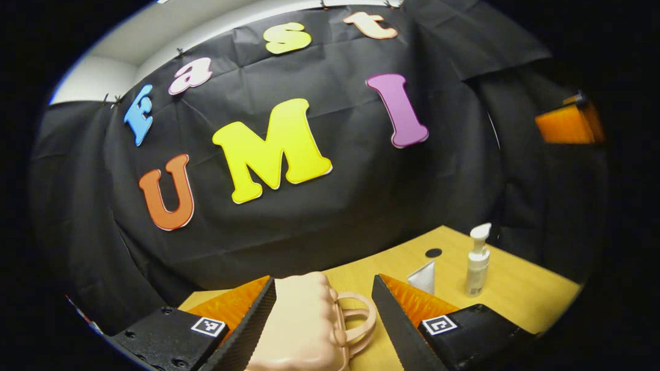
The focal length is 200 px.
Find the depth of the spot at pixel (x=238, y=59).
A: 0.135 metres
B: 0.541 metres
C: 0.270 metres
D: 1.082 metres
B: 0.541 metres
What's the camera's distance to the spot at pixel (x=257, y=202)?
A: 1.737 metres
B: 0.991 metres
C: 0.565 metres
C: 0.565 metres
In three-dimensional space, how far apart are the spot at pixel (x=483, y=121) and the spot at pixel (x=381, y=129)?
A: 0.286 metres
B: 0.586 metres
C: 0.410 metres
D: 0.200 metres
C: 0.410 metres
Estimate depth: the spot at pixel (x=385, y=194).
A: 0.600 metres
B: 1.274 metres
A: 0.600 metres
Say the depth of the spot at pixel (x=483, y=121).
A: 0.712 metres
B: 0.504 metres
B: 0.504 metres
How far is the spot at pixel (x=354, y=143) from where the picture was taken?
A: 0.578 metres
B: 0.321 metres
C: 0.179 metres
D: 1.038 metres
A: 0.578 metres
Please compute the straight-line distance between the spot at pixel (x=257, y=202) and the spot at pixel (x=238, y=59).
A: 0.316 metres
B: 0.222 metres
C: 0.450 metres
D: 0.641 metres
D: 0.641 metres
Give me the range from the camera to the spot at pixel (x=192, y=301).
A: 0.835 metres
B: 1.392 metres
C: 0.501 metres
C: 0.501 metres
